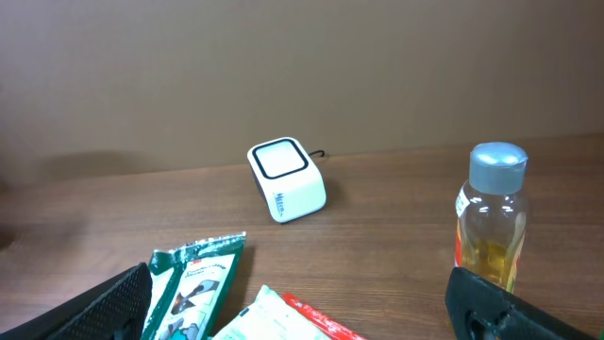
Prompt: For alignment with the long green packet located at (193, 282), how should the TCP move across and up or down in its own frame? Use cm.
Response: 11.5 centimetres left / 17.8 centimetres down

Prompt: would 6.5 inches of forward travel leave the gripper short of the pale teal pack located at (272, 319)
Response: No

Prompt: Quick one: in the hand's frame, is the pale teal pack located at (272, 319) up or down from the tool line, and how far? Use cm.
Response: 16.6 centimetres down

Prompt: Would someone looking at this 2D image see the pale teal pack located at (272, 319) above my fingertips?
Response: No

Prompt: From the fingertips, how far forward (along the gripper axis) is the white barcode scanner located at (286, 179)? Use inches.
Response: 12.8 inches

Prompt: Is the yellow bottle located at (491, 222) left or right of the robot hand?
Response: Right

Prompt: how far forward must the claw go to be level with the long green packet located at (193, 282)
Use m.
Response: 0.177 metres

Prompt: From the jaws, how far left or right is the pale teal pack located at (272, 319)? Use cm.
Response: 2.5 centimetres left

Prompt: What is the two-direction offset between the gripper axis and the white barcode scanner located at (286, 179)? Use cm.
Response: 2.0 centimetres left / 12.6 centimetres down

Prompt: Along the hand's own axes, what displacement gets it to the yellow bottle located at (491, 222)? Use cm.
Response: 12.8 centimetres right / 4.6 centimetres down / 10.0 centimetres forward

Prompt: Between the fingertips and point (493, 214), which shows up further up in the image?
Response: Point (493, 214)

